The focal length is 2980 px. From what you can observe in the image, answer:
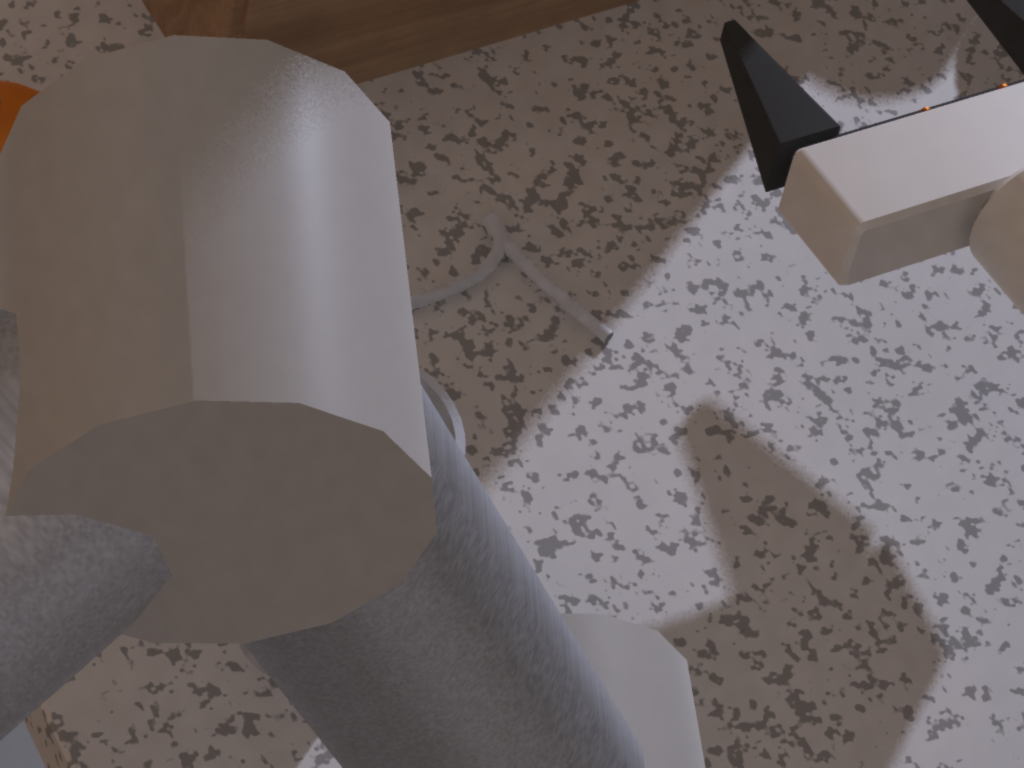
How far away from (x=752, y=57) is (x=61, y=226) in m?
0.485

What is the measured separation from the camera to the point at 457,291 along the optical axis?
109.1 cm

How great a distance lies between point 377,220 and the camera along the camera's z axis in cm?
62.5

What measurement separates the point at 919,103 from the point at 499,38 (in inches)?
6.78

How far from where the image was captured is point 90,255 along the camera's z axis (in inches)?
23.51

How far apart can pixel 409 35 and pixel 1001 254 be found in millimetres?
260

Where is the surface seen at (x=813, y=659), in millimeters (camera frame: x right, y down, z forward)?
(104, 95, 1024)

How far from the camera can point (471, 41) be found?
116.6cm

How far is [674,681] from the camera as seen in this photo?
0.837 metres

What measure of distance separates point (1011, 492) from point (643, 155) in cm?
19.6

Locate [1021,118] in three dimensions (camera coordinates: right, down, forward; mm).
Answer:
(178, -93, 1038)

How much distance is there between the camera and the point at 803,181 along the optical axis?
1010 millimetres

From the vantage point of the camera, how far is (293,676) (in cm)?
69.1

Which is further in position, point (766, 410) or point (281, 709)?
point (766, 410)

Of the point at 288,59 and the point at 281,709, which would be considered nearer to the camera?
the point at 288,59

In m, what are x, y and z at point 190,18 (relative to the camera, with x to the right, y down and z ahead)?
(-0.121, -0.137, 1.117)

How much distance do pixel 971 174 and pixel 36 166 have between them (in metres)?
0.468

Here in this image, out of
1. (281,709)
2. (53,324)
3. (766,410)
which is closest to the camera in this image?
(53,324)

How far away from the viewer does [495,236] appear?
3.637 ft

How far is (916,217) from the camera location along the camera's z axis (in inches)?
39.44

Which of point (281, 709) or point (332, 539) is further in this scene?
point (281, 709)

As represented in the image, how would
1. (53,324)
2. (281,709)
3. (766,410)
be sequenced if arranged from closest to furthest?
(53,324) → (281,709) → (766,410)

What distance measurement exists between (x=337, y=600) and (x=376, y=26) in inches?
20.77
